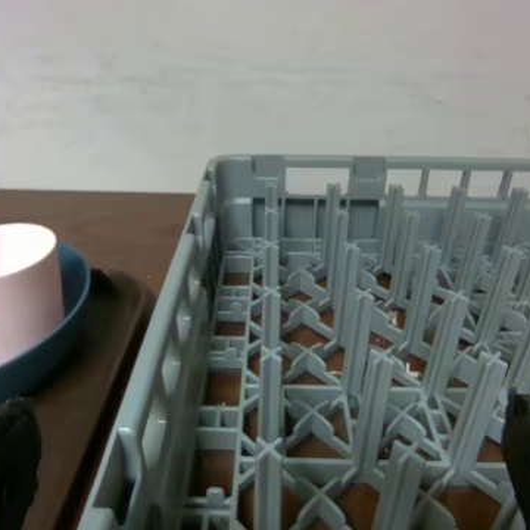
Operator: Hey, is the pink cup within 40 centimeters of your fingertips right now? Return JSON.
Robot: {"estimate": true}
